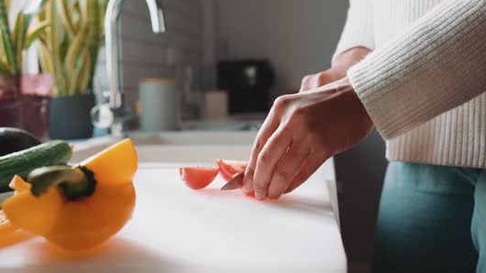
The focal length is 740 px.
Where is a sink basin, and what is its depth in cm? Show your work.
Pixel: (175, 146)
Opposite edges: (74, 148), (251, 144)
Size in pixels = √((251 − 74)² + (148 − 144)²) = 177 px
Real size ≈ 38.6 cm
Depth = focal length × real size ÷ size in pixels = 740 × 38.6 ÷ 177 = 161.4 cm
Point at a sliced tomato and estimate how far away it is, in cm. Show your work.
Pixel: (197, 176)
Opposite edges: (182, 177), (217, 175)
Size in pixels = √((217 − 182)² + (177 − 175)²) = 35 px
Real size ≈ 5.1 cm
Depth = focal length × real size ÷ size in pixels = 740 × 5.1 ÷ 35 = 107.8 cm
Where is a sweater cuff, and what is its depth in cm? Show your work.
Pixel: (378, 100)
Opposite edges: (356, 65), (398, 135)
Size in pixels = √((398 − 356)² + (135 − 65)²) = 82 px
Real size ≈ 11.2 cm
Depth = focal length × real size ÷ size in pixels = 740 × 11.2 ÷ 82 = 101.1 cm
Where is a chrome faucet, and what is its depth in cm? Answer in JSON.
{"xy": [113, 49], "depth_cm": 162.0}
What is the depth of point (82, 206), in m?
0.860
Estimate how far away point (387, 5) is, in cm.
131.0
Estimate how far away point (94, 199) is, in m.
0.866
